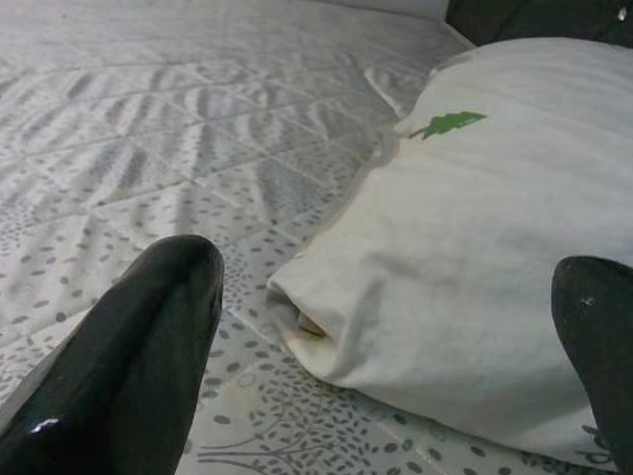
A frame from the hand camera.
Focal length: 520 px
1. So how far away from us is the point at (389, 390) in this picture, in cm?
29.3 cm
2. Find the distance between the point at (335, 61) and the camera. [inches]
34.9 in
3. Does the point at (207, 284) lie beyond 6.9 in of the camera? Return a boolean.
False
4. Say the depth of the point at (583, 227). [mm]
258 mm
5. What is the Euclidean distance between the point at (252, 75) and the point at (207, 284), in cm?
70.5 cm
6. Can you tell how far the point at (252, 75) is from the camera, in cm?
75.2 cm
